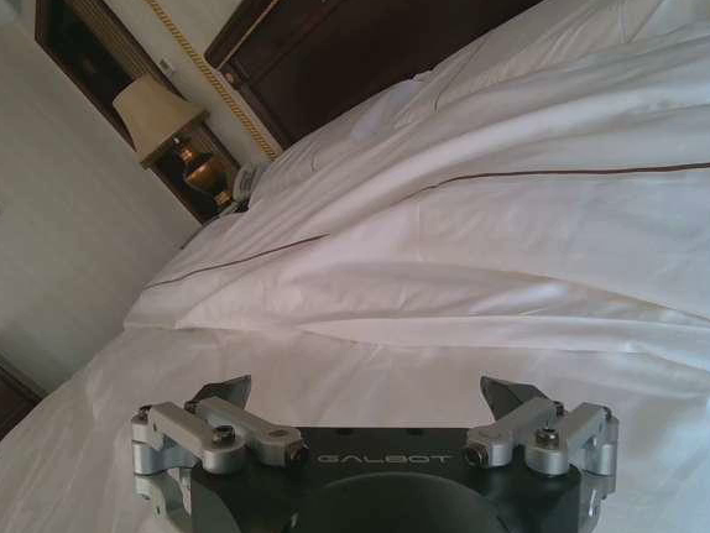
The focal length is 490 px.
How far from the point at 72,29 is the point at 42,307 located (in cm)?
183.3

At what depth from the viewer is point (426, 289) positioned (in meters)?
0.470

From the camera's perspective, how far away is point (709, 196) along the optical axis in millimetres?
340

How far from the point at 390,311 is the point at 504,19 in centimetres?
105.7

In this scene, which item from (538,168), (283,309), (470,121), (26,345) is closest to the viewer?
(538,168)

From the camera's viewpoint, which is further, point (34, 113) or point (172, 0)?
point (34, 113)

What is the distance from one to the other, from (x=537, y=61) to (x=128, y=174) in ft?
10.979

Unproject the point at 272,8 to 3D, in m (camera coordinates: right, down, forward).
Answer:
(-0.286, -0.897, 1.681)

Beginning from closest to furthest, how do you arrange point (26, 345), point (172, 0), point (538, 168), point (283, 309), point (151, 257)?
point (538, 168), point (283, 309), point (172, 0), point (26, 345), point (151, 257)

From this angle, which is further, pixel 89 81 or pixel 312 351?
pixel 89 81

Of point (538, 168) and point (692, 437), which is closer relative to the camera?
point (692, 437)

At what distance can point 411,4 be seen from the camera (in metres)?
1.371

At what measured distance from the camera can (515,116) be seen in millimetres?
528

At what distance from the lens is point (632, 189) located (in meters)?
0.376

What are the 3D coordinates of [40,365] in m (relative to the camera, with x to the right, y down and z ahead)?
(-2.074, 0.654, 3.112)

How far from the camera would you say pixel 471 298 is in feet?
1.383

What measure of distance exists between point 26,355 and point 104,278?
0.683m

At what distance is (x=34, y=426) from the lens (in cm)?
124.6

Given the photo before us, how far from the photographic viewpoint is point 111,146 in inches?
136.17

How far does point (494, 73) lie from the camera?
90.0 centimetres

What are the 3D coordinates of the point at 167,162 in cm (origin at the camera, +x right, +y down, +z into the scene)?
(-138.7, -76.8, 356.0)

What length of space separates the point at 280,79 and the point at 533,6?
1.121 metres

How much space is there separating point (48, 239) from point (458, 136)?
134.37 inches
